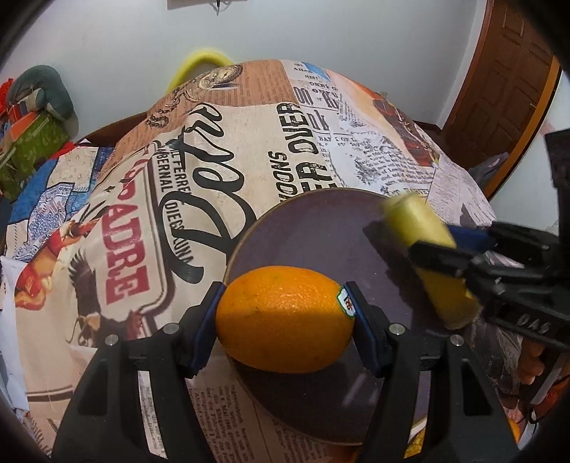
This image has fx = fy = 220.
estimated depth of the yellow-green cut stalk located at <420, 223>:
0.134m
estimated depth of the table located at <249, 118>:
0.289m
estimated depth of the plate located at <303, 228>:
0.165m
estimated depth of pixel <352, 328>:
0.083m
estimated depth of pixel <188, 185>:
0.209m
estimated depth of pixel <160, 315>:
0.117m
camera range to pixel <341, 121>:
0.331m
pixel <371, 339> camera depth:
0.070m
